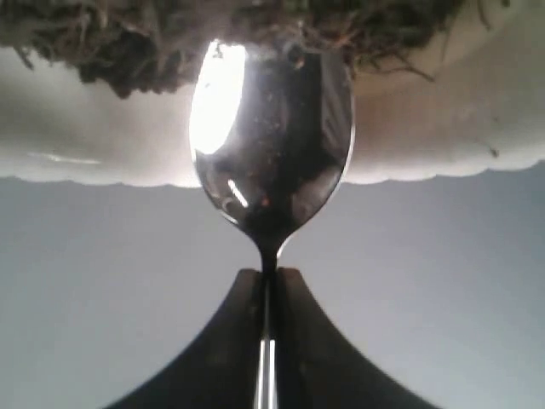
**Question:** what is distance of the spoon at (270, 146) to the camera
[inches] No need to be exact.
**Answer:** 4 in.

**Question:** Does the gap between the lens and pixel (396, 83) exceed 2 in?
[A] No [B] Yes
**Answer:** [B]

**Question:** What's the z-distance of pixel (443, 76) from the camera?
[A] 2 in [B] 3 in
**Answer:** [B]

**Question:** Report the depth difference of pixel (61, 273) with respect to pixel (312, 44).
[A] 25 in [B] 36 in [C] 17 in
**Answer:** [C]

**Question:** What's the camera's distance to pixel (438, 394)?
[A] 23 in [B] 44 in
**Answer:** [A]

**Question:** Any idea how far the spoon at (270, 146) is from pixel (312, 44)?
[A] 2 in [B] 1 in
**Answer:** [B]

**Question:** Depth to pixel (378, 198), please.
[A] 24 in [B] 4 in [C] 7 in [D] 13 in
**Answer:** [A]

